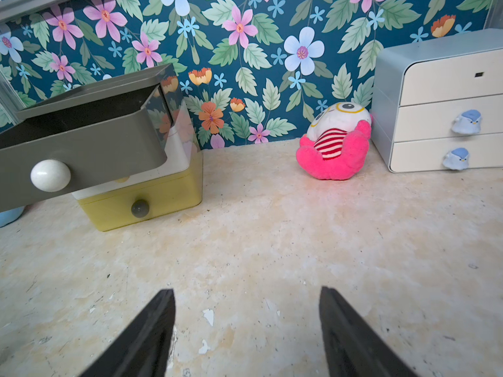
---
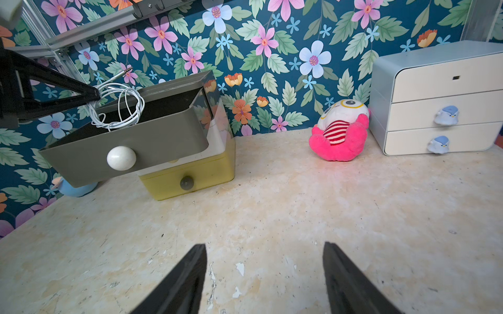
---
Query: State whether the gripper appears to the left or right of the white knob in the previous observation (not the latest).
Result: Right.
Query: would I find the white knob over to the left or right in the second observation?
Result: Left.
